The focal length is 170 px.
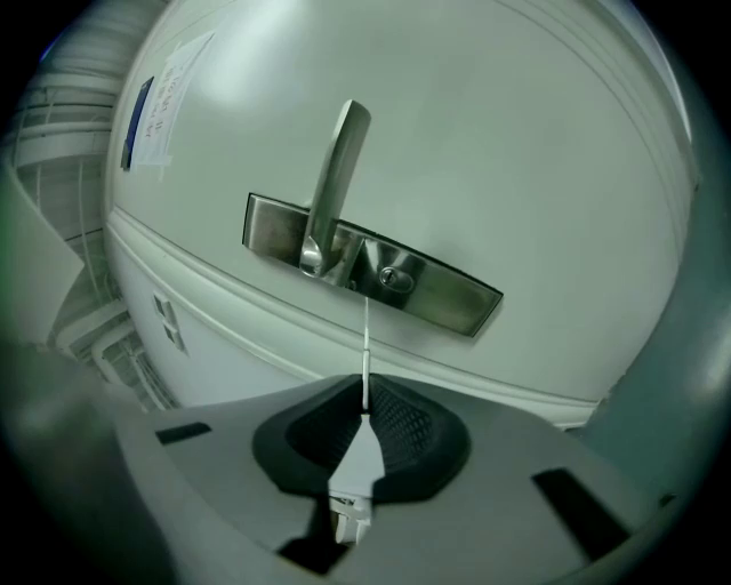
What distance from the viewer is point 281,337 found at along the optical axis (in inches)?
9.68

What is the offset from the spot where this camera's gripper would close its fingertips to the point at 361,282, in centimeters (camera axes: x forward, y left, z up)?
(8.9, 0.0, 6.2)

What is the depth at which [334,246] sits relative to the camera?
18.1cm

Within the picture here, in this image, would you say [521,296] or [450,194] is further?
[521,296]

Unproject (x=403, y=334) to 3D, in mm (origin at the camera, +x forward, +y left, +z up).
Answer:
(229, -50, -60)

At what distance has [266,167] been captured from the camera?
0.541ft

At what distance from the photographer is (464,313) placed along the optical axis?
19.7 centimetres

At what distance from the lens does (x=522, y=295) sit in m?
0.18

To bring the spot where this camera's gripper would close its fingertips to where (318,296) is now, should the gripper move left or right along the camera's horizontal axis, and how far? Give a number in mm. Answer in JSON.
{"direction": "left", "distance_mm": 59}

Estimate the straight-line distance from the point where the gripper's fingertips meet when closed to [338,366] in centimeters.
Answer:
15.8

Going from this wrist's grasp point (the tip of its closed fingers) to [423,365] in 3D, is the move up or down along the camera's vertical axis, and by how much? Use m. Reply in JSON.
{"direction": "down", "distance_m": 0.062}

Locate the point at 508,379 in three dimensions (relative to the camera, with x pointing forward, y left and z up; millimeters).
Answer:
(241, -259, -164)

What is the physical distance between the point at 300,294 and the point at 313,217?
0.440 ft

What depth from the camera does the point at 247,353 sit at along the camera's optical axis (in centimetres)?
30.2

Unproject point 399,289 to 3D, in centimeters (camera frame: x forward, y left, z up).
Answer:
(19.4, -3.6, 0.1)

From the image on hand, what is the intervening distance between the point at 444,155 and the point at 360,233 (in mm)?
120

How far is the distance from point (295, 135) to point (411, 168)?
0.14 meters

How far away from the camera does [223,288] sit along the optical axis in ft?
0.80

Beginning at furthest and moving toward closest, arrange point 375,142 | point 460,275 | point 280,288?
1. point 280,288
2. point 460,275
3. point 375,142

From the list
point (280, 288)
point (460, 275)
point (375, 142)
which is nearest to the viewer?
point (375, 142)

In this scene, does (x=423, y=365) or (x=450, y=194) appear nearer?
(x=450, y=194)

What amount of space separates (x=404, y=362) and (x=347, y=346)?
9.0 cm

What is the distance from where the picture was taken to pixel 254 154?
0.523 ft

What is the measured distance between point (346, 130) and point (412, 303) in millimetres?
177

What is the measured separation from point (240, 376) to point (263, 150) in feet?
1.54

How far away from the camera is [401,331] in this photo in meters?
0.23

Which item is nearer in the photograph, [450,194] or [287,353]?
[450,194]
